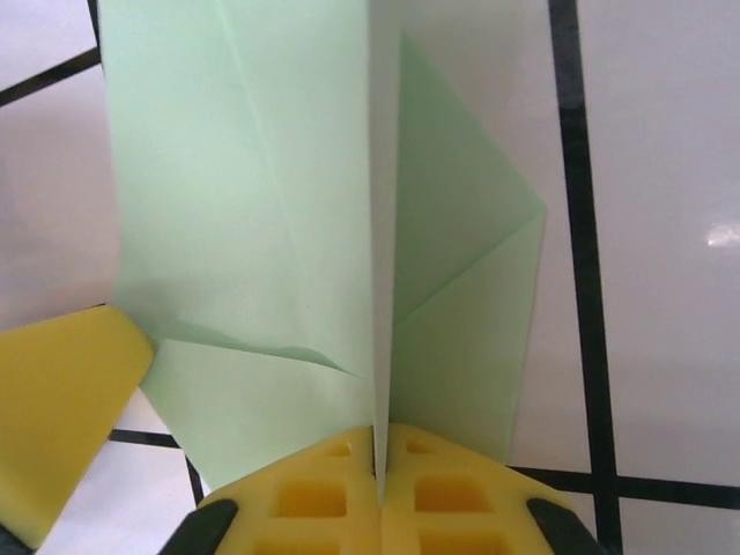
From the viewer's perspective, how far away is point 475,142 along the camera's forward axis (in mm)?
77

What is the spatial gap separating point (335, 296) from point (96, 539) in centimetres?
13.0

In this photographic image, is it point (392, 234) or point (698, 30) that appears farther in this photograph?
point (392, 234)

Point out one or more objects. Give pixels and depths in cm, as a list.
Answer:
- mint-green paper [266,231]: 9.7 cm

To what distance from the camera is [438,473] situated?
0.07 m

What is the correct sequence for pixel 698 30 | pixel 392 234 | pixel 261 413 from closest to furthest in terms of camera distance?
pixel 698 30
pixel 392 234
pixel 261 413

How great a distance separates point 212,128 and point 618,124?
0.08m

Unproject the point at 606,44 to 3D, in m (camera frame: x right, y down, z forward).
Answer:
(0.035, -0.035, 0.067)

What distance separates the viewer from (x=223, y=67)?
94mm

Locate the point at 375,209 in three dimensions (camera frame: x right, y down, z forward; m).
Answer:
(0.001, -0.014, 0.086)

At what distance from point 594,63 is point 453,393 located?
6.0cm

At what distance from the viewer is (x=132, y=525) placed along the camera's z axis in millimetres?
140

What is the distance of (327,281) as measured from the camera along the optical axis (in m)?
0.09

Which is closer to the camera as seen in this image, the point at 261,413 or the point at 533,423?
the point at 533,423

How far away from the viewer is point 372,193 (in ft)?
0.28

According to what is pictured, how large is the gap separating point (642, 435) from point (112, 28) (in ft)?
0.45

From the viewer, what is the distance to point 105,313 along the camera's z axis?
0.10m

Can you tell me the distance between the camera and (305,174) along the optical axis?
91mm
